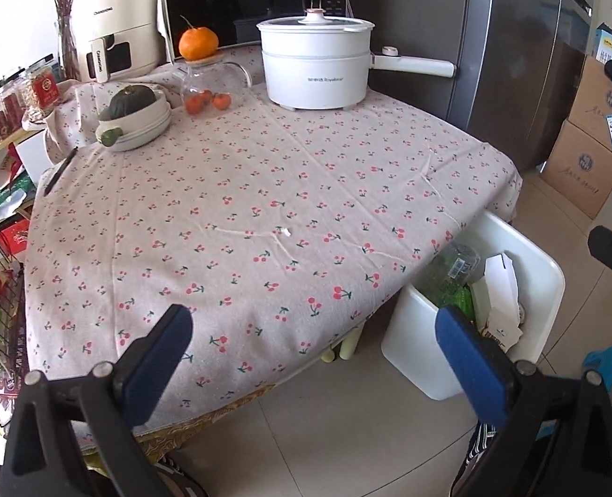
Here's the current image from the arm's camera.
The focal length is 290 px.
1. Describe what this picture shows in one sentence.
Two dark gripper jaws reach toward a table draped in a cherry-patterned cloth, with kitchen items along its back edge and an open container of rubbish on the tiled floor beside it.
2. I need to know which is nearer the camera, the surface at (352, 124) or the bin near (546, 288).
The nearer one is the bin near (546, 288).
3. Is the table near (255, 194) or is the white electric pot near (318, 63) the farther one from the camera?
The white electric pot is deeper.
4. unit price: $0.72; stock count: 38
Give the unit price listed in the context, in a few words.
$0.72
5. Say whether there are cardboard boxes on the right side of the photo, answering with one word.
Yes
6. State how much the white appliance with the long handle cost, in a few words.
Can't tell from the photo.
